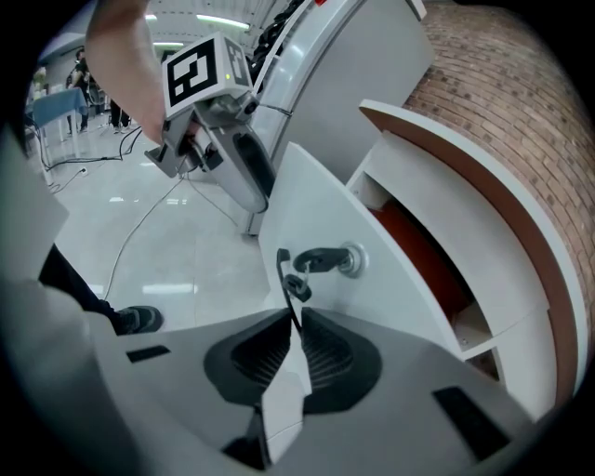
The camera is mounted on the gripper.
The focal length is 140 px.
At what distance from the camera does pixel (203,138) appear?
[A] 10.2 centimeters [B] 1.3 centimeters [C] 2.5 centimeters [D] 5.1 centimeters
A
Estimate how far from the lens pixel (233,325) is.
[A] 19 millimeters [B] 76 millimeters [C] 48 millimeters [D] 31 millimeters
B
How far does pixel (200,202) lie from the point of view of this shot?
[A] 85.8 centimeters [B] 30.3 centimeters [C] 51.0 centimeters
A
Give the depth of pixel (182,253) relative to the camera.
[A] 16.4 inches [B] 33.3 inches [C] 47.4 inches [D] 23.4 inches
D
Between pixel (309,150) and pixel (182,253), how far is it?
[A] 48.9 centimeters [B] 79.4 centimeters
B
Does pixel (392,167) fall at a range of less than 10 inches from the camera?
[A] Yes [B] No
A
